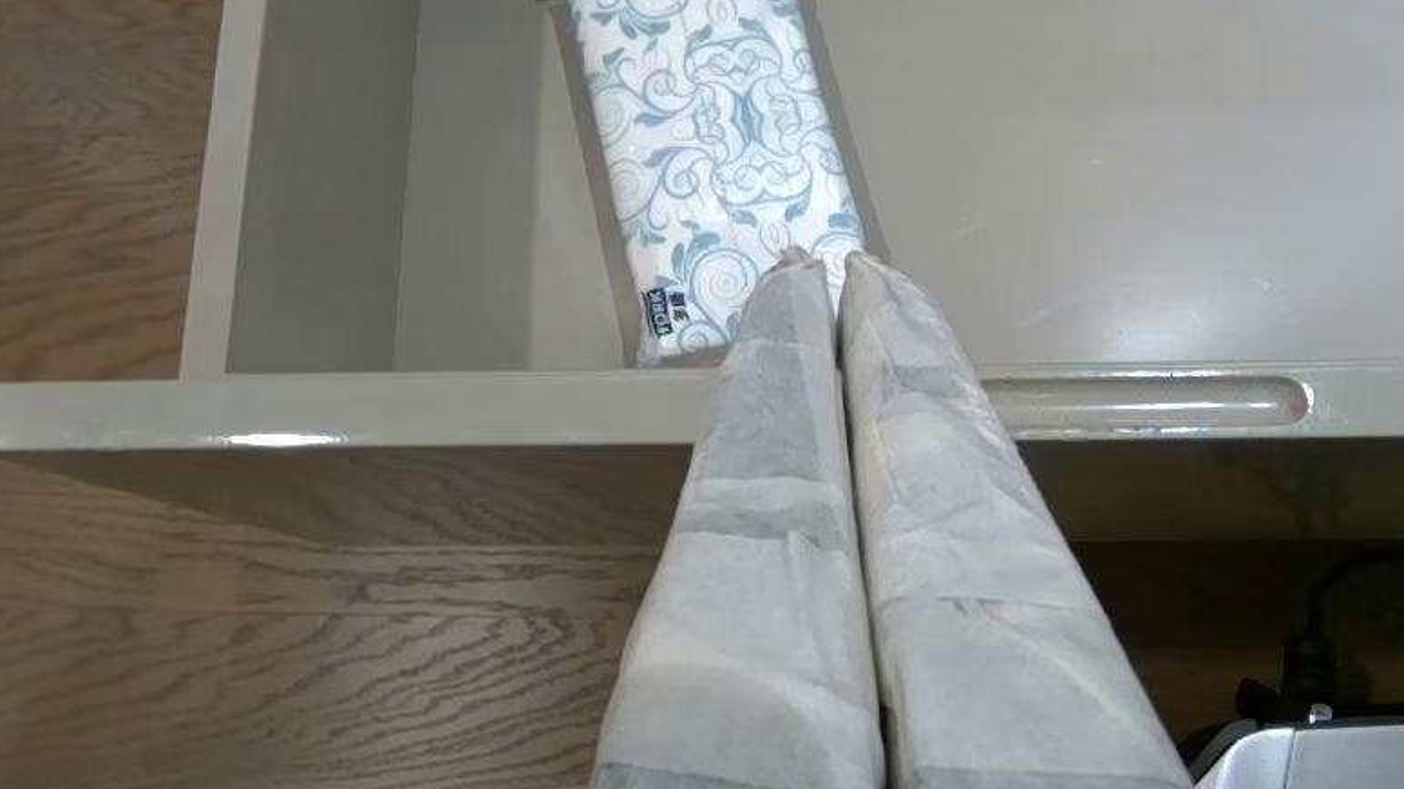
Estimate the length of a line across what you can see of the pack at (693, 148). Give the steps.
Actual size ≈ 10.6 cm
Edge pixels: (602, 169), (832, 118)
Apparent size = √((832 − 602)² + (169 − 118)²) = 236 px
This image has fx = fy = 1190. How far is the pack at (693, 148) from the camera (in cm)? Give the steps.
Depth = focal length × actual size / apparent size = 1190 × 10.6 / 236 = 53.4 cm
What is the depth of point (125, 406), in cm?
33.0
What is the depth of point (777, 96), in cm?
53.3
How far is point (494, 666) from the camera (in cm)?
89.7
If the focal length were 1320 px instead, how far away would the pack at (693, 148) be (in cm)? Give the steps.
Depth = focal length × actual size / apparent size = 1320 × 10.6 / 236 = 59.3 cm
